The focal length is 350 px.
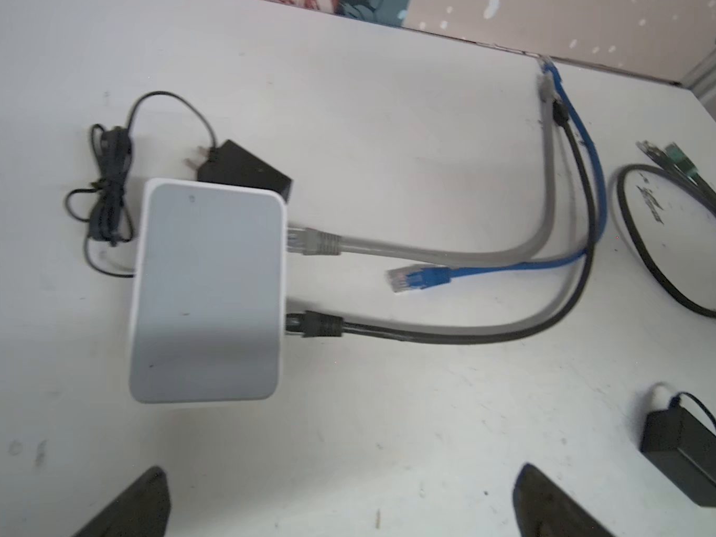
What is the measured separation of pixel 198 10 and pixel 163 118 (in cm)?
12.9

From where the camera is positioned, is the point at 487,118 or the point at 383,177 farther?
the point at 487,118

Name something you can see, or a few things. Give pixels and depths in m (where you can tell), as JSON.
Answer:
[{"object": "black cable", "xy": [382, 332]}, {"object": "white table", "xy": [1, 81], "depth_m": 0.218}, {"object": "blocky black adapter", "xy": [243, 170], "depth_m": 0.217}, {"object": "switch", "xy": [208, 293], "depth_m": 0.168}, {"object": "grey cable", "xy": [382, 248]}]

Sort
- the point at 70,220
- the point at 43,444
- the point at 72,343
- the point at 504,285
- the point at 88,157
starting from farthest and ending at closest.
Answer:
the point at 504,285 → the point at 88,157 → the point at 70,220 → the point at 72,343 → the point at 43,444

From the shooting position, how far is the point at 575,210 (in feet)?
1.178

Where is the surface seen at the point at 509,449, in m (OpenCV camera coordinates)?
(0.092, 0.105, 0.221)

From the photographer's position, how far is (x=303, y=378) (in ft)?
0.649

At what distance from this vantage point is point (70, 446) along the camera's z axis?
0.150m

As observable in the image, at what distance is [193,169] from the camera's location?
0.236 meters

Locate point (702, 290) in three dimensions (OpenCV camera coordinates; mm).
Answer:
(339, 21, 369)

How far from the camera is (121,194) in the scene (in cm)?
18.4

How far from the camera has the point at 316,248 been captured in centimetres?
20.0

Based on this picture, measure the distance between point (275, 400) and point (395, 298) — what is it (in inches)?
4.00

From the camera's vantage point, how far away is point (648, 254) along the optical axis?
0.350 meters

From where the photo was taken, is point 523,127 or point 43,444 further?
point 523,127

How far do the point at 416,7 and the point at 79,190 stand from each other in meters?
0.418

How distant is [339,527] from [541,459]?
136 mm

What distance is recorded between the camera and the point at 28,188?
194mm
